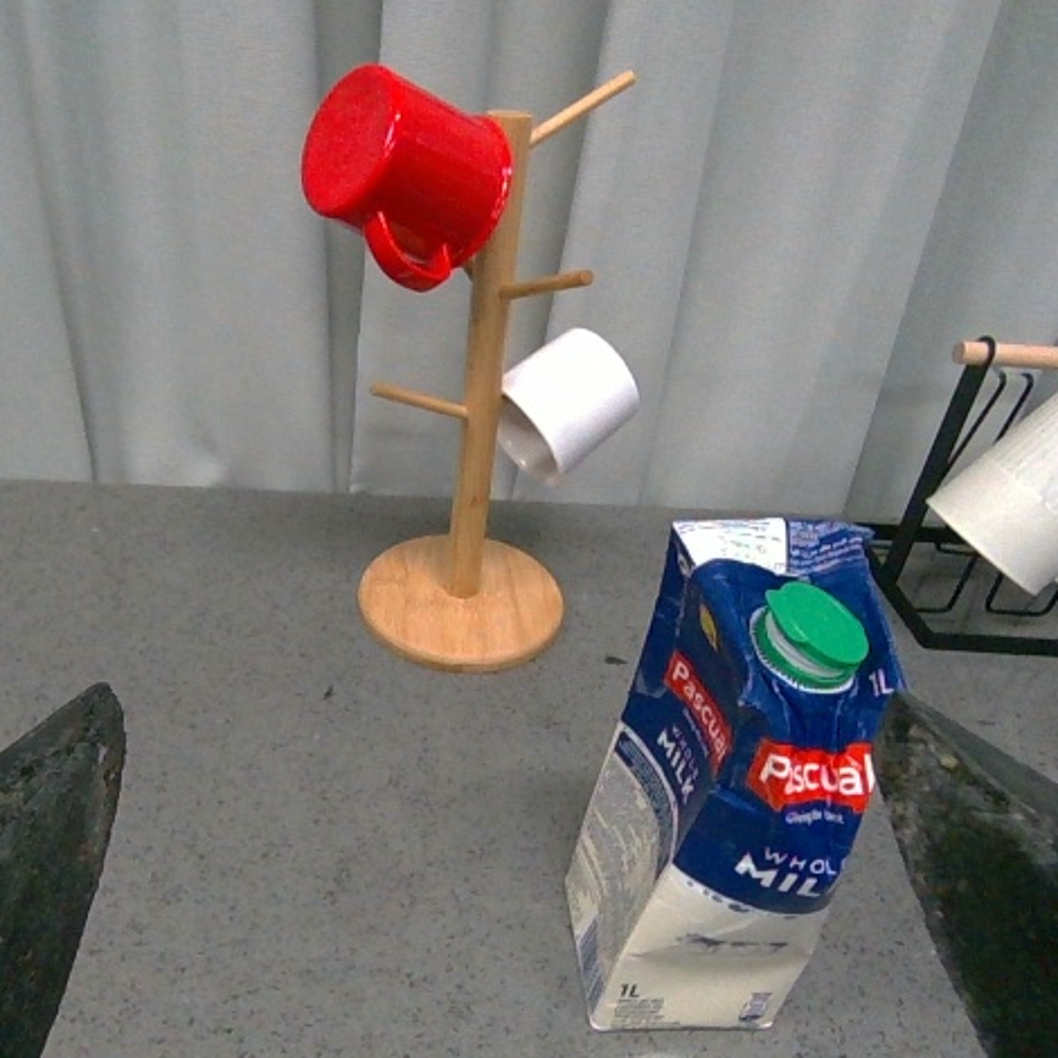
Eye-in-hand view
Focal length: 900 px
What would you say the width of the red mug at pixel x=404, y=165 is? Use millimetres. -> Maybe 94 millimetres.
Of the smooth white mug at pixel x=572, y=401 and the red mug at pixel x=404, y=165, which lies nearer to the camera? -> The nearer one is the red mug.
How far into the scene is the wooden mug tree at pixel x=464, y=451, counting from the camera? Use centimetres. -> Its depth is about 51.4 centimetres.
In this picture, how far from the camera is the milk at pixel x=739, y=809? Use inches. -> I'd estimate 10.5 inches.
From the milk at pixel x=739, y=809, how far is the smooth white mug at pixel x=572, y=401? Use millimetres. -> Estimated: 280 millimetres.
